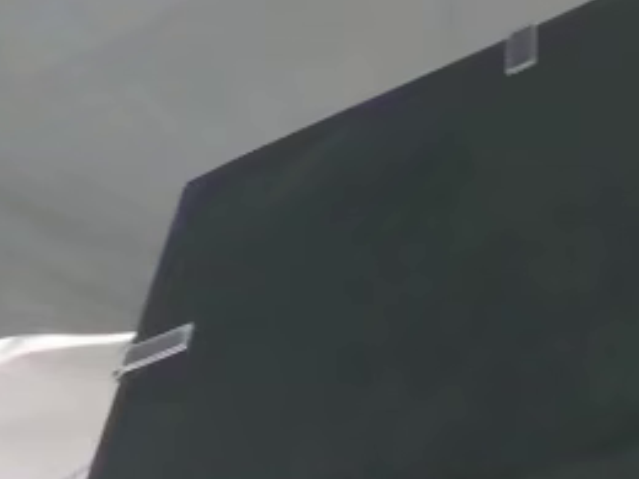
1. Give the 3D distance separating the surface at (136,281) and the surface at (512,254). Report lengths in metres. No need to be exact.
1.29m
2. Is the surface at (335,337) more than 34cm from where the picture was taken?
yes
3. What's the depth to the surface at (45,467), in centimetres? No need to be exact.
The surface at (45,467) sits about 218cm away.
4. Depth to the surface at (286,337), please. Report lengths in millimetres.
Roughly 768mm from the viewpoint.
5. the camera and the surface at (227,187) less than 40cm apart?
no
